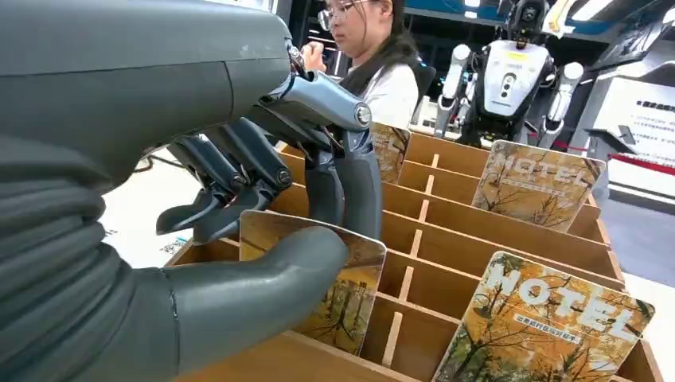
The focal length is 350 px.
Measured from the camera, pixel <524, 268> is 91 millimeters away.
